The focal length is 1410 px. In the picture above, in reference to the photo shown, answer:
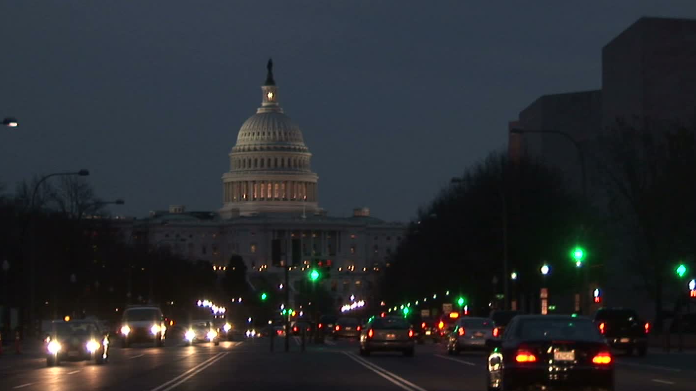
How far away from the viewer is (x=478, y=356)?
51.0 meters

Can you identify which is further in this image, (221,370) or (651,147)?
(651,147)

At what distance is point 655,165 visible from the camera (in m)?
71.1

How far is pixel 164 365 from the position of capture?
42.4 metres

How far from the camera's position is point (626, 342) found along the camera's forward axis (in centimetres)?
4894

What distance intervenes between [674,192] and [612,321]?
732 inches

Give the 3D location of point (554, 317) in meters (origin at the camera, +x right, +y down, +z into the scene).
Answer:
(3.40, 2.02, 23.18)

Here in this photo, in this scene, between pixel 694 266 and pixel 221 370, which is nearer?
pixel 221 370

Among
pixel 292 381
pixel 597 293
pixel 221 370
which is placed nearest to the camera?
pixel 292 381

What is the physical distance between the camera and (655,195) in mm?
67625

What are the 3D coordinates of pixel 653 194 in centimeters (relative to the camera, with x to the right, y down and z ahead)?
(1474, -7, 6781)

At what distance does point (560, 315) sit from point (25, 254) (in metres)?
57.8

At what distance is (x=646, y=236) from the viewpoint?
2753 inches

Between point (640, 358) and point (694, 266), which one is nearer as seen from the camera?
point (640, 358)

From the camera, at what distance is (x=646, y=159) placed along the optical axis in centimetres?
7214

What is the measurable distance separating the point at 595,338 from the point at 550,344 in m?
0.78

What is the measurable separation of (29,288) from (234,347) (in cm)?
1417

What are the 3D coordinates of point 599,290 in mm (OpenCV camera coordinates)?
(13723, 5188, 76575)

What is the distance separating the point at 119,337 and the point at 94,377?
45.0 meters

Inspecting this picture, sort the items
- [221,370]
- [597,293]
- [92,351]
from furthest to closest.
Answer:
[597,293] > [92,351] > [221,370]

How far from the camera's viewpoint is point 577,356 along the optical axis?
2216 centimetres

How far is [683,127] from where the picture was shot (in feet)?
237

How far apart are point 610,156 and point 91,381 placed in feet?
159
